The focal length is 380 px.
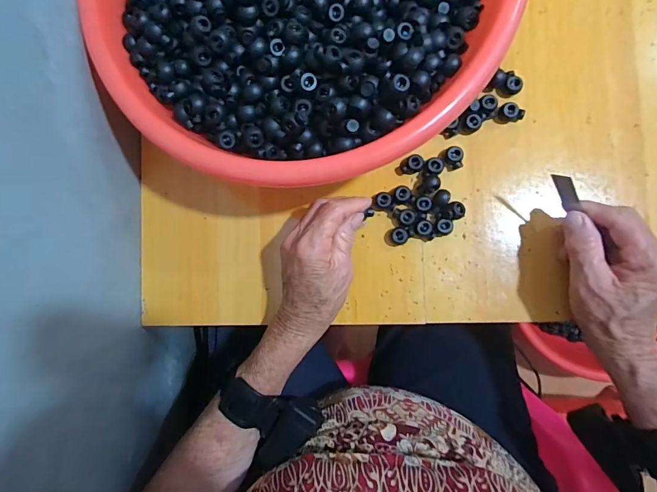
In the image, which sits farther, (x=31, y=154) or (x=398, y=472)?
(x=398, y=472)

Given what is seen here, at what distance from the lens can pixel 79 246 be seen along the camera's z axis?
29.7cm

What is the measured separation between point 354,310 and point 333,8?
0.919ft

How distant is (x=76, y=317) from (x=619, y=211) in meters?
0.44

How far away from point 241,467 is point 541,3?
537mm

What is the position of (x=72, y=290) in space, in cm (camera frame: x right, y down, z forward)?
(-20.7, 3.6, 29.2)

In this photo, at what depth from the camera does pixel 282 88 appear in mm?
316

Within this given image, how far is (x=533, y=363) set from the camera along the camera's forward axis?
2.513ft

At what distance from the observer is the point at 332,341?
2.638 ft

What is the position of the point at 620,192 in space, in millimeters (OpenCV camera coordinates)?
(271, -50, 385)

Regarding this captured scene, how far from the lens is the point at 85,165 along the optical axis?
0.31m

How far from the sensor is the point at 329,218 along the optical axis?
1.066 feet

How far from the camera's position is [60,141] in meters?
0.28

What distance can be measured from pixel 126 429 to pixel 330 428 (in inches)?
8.12

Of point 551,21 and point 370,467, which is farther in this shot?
point 551,21

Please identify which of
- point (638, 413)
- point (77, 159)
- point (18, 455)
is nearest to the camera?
point (18, 455)

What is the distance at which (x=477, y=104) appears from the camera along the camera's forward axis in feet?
1.24

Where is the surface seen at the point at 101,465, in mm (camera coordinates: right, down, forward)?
(-205, 197, 327)

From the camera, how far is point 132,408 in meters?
0.38

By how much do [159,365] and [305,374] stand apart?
20.2cm

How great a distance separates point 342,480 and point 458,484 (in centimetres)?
8.8

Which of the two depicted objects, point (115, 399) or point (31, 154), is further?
point (115, 399)

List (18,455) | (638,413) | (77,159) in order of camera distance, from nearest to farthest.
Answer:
(18,455) → (77,159) → (638,413)
